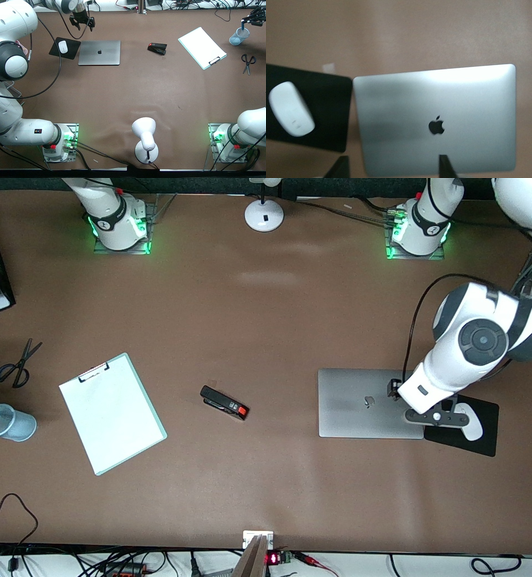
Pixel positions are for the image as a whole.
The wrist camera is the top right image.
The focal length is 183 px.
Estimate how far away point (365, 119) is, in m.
0.36
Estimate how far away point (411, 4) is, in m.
0.33
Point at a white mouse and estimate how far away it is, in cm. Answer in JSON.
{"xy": [291, 108], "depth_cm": 35.1}
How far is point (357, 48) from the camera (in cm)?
34.9
